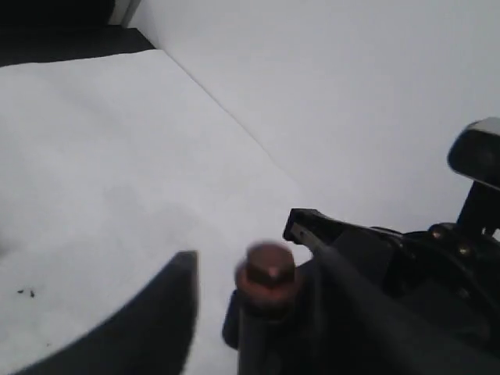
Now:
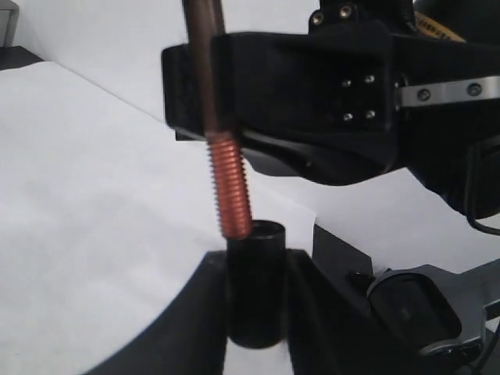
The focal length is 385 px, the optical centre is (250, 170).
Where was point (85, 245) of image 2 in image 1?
[161, 255]
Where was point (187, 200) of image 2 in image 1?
[262, 225]
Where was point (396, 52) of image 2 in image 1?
moved
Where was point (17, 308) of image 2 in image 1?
[92, 309]
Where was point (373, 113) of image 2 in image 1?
moved
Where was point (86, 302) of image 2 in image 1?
hidden
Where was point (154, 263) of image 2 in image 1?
[220, 289]
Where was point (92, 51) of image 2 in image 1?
[203, 50]
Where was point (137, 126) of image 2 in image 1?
[228, 134]
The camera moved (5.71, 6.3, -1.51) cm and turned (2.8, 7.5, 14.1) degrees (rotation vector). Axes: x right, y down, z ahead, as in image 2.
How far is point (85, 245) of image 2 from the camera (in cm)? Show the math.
In image 1: (161, 255)
Lens distortion: small
With the camera's turn undone = (161, 255) rotated by (-2.8, -7.5, -14.1) degrees = (132, 305)
Shift in y = 305 - 245 = 60 px
Pixels from centre = 305 - 170 = 135 px
Depth = (focal length * move down - pixels from centre * move ahead) / shift = (385 * 6.3 - 135 * (-1.51)) / 60 = (2425.5 - (-203.85)) / 60 = 2629.35 / 60 = 43.8 cm
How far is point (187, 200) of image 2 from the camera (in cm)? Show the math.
In image 1: (262, 225)
Lens distortion: small
With the camera's turn undone = (262, 225) rotated by (-2.8, -7.5, -14.1) degrees = (227, 246)
Shift in y = 246 - 200 = 46 px
Pixels from centre = 246 - 170 = 76 px
Depth = (focal length * move down - pixels from centre * move ahead) / shift = (385 * 6.3 - 76 * (-1.51)) / 46 = (2425.5 - (-114.76)) / 46 = 2540.26 / 46 = 55.2 cm
